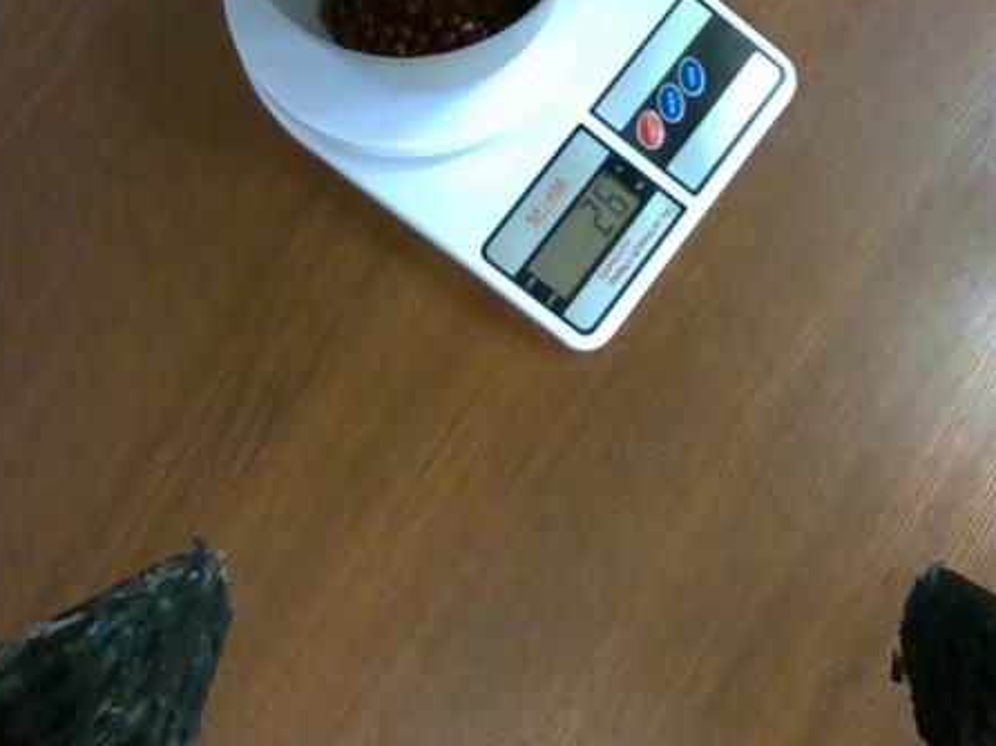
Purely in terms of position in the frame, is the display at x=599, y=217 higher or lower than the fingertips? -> higher
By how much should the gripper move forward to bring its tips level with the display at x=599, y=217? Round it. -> 22 cm
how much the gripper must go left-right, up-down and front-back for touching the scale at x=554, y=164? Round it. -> left 1 cm / up 1 cm / forward 22 cm
